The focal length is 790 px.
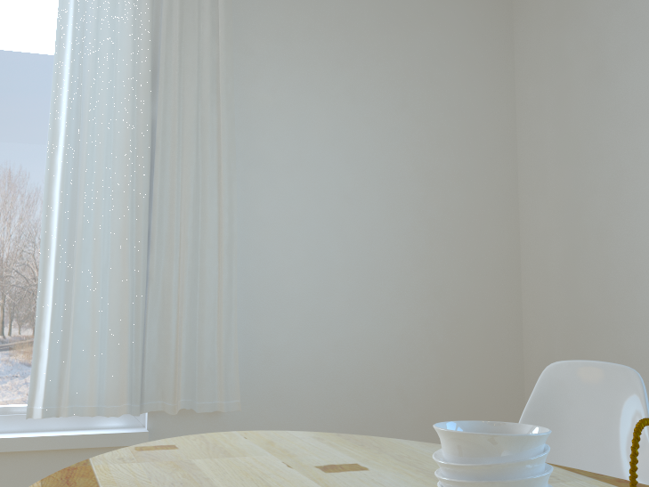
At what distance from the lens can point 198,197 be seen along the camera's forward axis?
3129 millimetres

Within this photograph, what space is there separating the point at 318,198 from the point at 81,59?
1127 mm

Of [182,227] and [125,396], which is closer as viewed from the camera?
[125,396]

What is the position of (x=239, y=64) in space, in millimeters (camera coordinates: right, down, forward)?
(-359, -759, 3291)

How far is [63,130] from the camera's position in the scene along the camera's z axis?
2.95 meters

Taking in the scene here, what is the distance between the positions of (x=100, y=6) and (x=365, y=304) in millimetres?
1645

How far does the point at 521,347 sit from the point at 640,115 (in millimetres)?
1212

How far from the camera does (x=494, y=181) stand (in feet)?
12.1

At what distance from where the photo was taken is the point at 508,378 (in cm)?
365

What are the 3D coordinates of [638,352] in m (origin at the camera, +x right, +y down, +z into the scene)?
(1.17, 0.40, 3.02)

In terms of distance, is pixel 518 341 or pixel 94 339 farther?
pixel 518 341

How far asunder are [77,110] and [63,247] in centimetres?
54

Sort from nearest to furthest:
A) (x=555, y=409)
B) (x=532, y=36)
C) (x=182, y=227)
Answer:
(x=555, y=409) → (x=182, y=227) → (x=532, y=36)

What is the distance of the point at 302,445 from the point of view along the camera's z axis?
1785mm

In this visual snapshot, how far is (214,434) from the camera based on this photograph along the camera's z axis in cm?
192

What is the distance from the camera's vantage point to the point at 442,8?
12.0 ft

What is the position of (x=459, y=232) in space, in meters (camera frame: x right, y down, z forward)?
(0.61, -0.05, 3.61)

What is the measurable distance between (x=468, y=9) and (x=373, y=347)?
165cm

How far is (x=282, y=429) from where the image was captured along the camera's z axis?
3.26 m

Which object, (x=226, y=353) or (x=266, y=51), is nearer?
(x=226, y=353)

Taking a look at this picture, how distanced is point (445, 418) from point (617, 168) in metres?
1.29

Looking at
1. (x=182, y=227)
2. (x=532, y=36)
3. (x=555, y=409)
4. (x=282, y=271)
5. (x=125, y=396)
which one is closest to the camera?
(x=555, y=409)

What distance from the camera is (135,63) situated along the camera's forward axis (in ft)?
10.1
